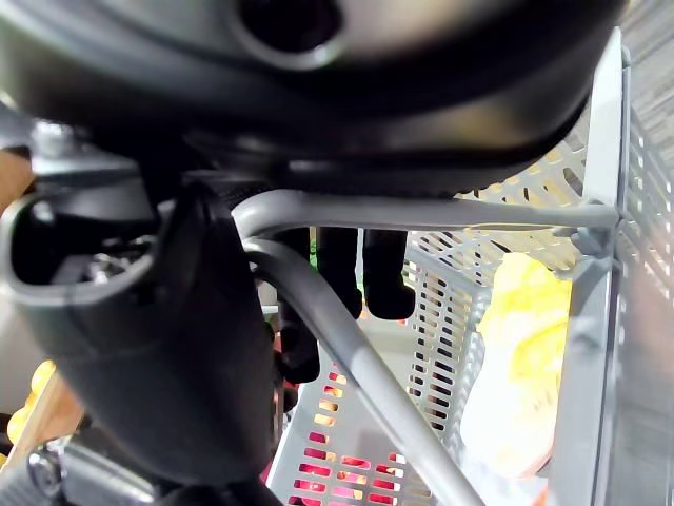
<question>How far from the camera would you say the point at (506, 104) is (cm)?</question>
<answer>~5.0 centimetres</answer>
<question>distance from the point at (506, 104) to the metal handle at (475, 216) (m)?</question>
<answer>~0.051 metres</answer>
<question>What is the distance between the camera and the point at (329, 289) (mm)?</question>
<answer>~84 millimetres</answer>
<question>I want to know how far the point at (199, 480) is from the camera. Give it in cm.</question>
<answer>~6.6 centimetres</answer>
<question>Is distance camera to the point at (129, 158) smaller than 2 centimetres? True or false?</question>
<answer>false</answer>
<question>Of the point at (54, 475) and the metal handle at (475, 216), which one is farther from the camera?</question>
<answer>the point at (54, 475)</answer>
